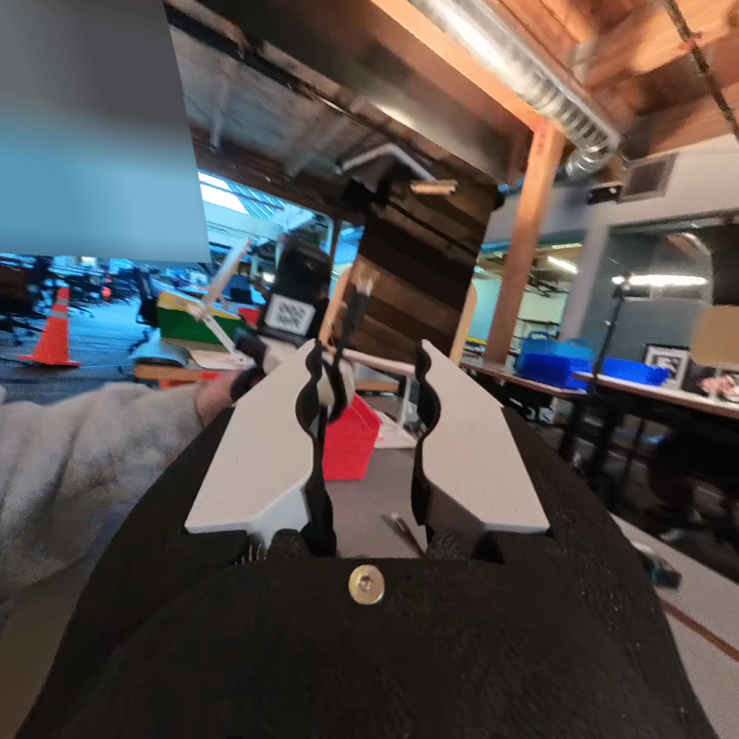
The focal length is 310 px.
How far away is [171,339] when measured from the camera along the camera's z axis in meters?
1.052

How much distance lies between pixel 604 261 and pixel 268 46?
13.272 ft

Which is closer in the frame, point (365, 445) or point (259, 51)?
point (365, 445)

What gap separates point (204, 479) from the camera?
72 millimetres

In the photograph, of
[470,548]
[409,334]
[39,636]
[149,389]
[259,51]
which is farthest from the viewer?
[259,51]

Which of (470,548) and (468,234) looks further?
(468,234)

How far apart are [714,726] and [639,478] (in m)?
2.814

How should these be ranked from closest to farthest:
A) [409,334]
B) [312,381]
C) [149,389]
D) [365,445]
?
[312,381]
[149,389]
[365,445]
[409,334]

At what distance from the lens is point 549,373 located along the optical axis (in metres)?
1.811

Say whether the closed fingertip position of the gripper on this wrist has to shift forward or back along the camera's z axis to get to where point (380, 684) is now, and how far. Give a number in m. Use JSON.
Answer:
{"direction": "back", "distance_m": 0.113}

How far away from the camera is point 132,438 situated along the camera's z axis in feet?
0.884

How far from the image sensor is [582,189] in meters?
3.639

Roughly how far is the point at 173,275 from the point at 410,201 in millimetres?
3982

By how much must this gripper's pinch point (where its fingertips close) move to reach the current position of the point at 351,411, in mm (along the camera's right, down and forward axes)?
(-33, 92, 431)

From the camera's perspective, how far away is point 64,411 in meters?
0.266

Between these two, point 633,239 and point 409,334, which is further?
point 633,239

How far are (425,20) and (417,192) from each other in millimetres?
2256

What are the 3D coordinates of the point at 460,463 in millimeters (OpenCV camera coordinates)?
(22, 23, 75)

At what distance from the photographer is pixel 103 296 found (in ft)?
14.199

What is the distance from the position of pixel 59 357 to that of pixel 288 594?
3.654m

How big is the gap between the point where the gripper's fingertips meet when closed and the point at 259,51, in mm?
4091

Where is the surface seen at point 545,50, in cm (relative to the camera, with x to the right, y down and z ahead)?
(115.7, -210.2, 204.1)

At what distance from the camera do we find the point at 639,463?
2563 mm

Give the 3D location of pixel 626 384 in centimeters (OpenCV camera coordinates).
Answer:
(118.8, 6.8, 143.3)

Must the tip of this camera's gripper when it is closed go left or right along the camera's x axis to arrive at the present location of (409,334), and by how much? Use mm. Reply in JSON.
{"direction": "right", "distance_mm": 87}

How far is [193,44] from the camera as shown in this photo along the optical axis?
122.54 inches

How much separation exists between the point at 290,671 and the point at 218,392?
0.268 metres
